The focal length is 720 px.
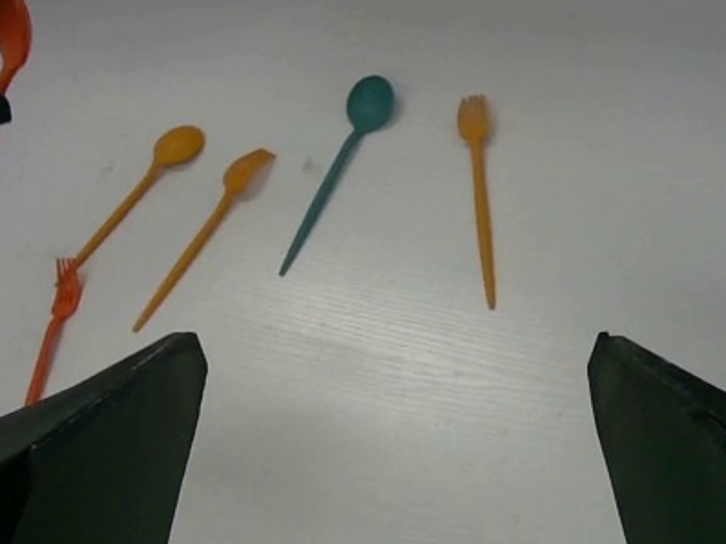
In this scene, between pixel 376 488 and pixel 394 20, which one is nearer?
pixel 376 488

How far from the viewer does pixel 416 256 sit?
0.512 meters

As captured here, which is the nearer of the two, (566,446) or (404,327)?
(566,446)

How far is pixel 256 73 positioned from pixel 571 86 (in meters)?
0.272

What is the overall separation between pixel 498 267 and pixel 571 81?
16.1 cm

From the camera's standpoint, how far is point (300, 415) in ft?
1.606

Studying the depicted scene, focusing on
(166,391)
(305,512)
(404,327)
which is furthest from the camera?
(404,327)

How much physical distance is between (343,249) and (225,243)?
99 mm

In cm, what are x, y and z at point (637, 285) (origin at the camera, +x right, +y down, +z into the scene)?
(17.7, 0.9, 45.6)

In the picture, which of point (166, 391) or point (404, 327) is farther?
point (404, 327)

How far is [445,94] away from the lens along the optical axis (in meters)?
0.562

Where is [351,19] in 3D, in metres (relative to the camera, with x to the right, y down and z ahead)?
(-0.010, -0.222, 0.624)

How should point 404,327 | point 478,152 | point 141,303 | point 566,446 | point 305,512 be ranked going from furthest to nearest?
1. point 141,303
2. point 478,152
3. point 404,327
4. point 305,512
5. point 566,446

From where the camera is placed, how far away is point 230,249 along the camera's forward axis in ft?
1.843

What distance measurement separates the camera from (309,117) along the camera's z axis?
593 millimetres

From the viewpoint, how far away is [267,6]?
663 mm

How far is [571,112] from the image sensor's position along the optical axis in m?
0.522

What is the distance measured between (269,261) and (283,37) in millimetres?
222

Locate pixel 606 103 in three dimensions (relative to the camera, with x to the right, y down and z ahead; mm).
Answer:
(179, -124, 516)

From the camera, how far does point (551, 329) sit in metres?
0.461

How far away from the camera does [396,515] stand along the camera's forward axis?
0.444 m

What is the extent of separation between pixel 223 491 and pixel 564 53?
404mm

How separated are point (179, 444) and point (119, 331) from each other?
0.449 m
